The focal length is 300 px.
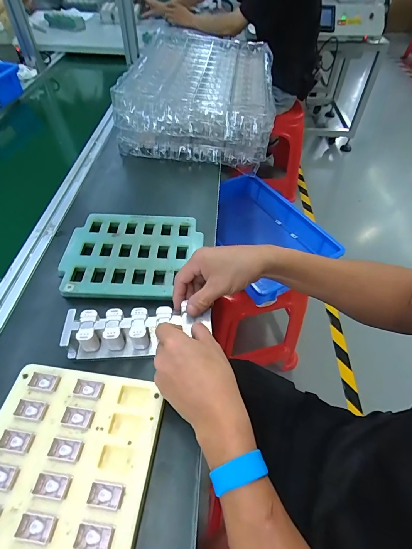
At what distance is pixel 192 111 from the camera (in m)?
0.657

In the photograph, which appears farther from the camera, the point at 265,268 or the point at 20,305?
the point at 20,305

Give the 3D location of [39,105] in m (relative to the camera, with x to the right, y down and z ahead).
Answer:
(-0.592, -0.603, 1.078)

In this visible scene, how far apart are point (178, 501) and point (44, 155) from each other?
3.643 feet

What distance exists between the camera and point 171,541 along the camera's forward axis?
0.297 metres

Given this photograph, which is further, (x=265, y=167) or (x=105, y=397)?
(x=265, y=167)

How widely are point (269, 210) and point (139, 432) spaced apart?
2.667 ft

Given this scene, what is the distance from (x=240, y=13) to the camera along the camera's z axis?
123.1cm

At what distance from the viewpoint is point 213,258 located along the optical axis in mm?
385

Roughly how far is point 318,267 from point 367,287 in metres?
0.065

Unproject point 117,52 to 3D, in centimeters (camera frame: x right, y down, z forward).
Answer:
(-34.3, -86.1, 117.0)

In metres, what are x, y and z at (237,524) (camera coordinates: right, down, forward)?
(0.025, 0.204, 0.247)

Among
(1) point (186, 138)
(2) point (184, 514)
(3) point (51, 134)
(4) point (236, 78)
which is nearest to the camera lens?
(2) point (184, 514)

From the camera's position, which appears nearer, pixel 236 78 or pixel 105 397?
pixel 105 397

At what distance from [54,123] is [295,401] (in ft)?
4.143

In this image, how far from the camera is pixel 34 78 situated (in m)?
1.028

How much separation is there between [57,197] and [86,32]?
1191mm

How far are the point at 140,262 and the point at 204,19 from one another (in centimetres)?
140.3

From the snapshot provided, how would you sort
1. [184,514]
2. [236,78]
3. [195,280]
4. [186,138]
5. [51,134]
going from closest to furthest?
1. [184,514]
2. [195,280]
3. [186,138]
4. [236,78]
5. [51,134]

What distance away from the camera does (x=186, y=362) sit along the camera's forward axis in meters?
0.300

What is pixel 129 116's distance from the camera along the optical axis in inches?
26.22

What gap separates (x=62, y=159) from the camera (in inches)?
45.60

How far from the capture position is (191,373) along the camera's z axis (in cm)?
29.5
